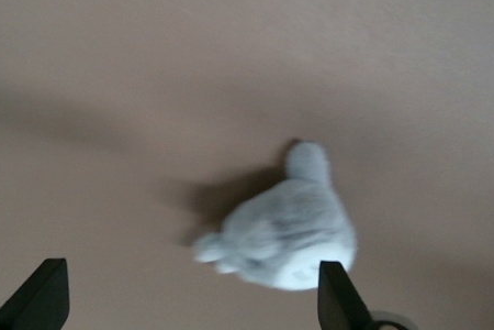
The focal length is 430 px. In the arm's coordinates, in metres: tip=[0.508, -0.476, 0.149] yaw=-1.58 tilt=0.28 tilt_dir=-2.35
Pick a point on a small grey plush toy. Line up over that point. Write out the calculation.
Small grey plush toy: at (273, 240)
Going straight down, the gripper lands at: (163, 154)
Error right in the picture ≈ 0.062 m
Error up in the picture ≈ -0.041 m
Picture right, in the arm's axes = (cos(yaw), sin(yaw)) = (cos(-1.58), sin(-1.58)) = (-0.009, -1.000)
Picture up, in the arm's axes = (-sin(yaw), cos(yaw)) = (1.000, -0.009)
Move = error right × picture right + error up × picture up = 0.062 × (-0.009, -1.000) + (-0.041) × (1.000, -0.009) = (-0.042, -0.062) m
Target = tip + move = (0.508, -0.476) + (-0.042, -0.062) = (0.466, -0.538) m
Distance to move = √((-0.042)² + (-0.062)²) = 0.075 m
Lined up already (within 0.02 m)? 0.075 ≥ 0.02, so no
